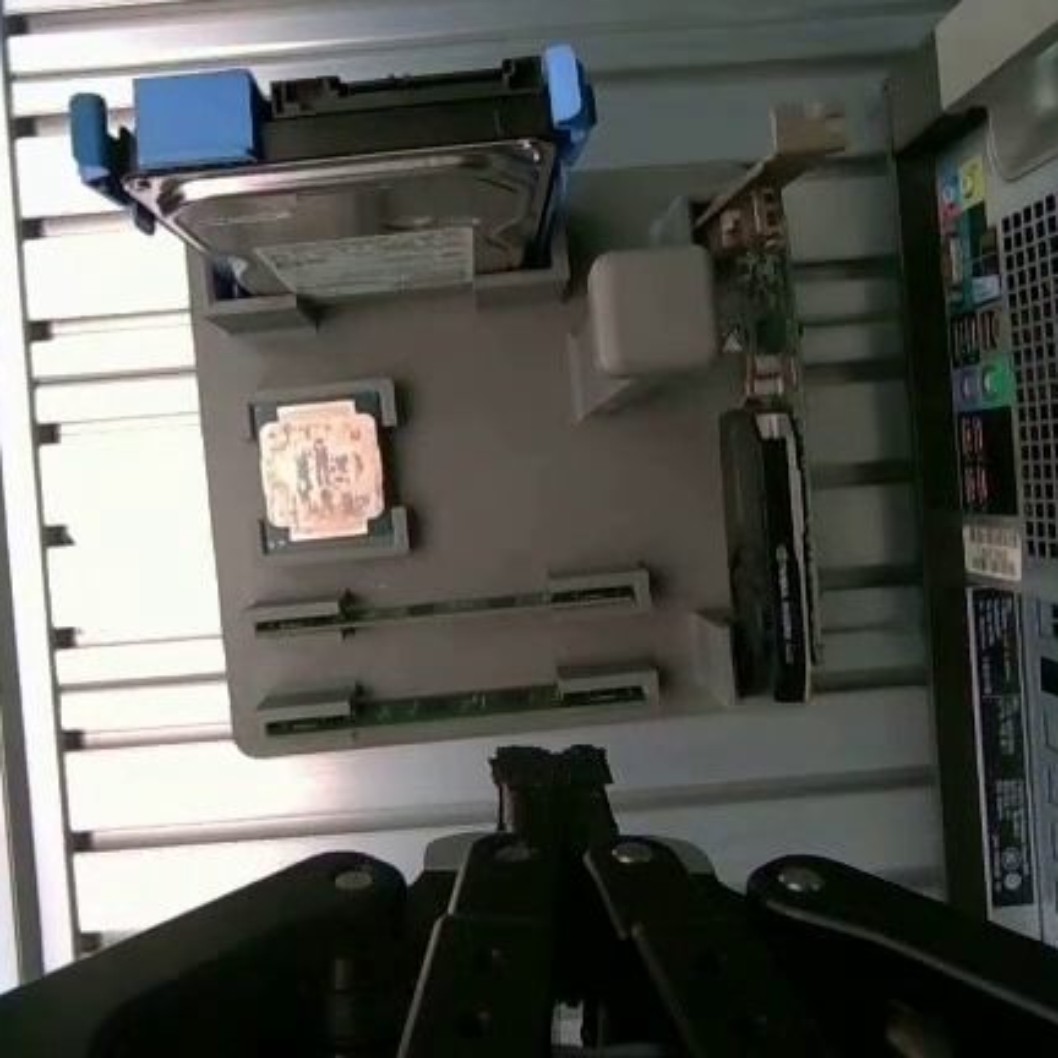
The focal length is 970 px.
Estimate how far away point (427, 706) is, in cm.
36.0
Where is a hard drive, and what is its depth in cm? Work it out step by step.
Location: (322, 189)
Opposite edges: (109, 198), (568, 164)
Size in the image = √((568 − 109)² + (198 − 164)²) = 460 px
Physical size ≈ 11.0 cm
Depth = focal length × physical size ÷ size in the image = 970 × 11.0 ÷ 460 = 23.2 cm
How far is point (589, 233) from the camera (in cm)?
36.3
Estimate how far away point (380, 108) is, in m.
0.217
